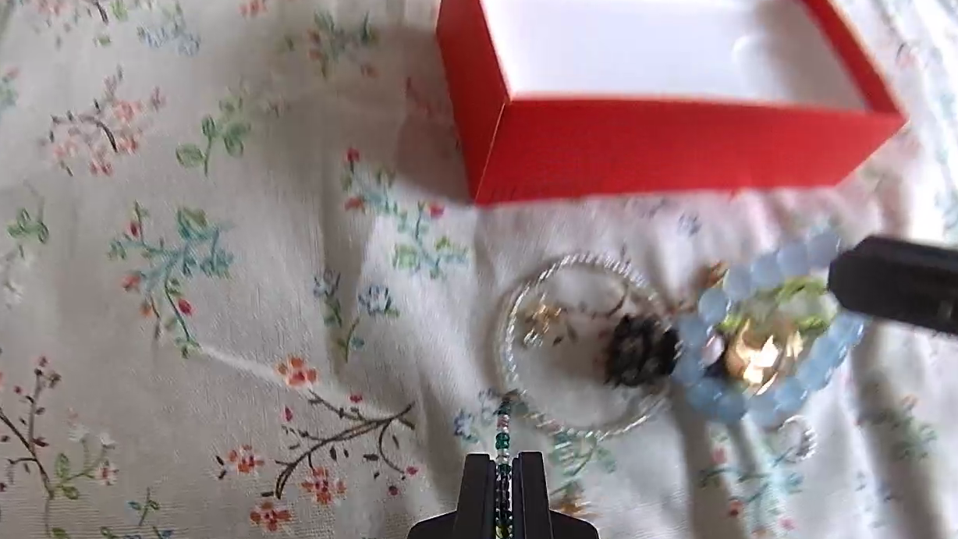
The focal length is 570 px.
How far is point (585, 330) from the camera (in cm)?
18.9
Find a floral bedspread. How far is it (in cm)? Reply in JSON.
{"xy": [196, 283], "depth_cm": 16.3}
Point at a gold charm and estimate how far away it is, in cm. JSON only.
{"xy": [764, 349], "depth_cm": 19.0}
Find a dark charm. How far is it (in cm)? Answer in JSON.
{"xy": [643, 349], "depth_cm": 18.4}
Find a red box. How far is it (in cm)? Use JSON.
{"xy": [612, 68], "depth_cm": 18.8}
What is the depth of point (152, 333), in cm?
15.5
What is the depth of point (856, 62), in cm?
20.9
